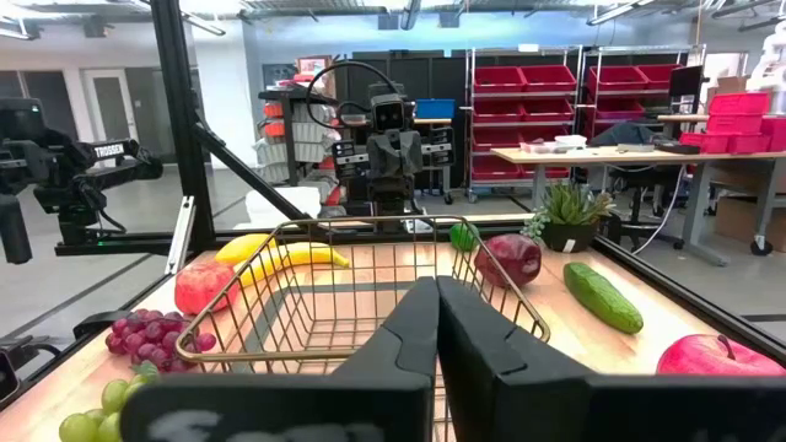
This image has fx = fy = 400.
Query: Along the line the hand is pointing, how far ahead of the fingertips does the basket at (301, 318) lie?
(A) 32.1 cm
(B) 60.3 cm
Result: (A)
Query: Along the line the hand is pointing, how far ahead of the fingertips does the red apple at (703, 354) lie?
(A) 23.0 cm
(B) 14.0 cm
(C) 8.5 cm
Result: (B)
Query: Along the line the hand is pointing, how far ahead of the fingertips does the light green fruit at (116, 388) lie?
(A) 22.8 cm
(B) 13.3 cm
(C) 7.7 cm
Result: (B)
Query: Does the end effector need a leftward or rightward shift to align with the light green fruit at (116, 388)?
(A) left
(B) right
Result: (A)
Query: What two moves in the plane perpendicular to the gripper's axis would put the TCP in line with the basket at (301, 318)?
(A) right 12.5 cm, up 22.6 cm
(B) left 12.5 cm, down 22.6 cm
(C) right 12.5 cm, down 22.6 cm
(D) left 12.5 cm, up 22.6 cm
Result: (B)
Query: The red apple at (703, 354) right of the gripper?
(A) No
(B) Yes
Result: (B)
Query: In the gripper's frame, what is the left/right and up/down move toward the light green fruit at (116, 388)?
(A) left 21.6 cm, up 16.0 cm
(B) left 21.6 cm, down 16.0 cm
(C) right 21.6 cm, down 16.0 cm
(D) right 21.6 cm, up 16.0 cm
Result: (B)
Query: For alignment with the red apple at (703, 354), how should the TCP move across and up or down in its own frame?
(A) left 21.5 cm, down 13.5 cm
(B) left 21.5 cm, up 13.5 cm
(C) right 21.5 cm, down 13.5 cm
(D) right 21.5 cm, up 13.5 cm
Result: (C)
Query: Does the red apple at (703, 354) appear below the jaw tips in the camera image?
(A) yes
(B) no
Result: (A)
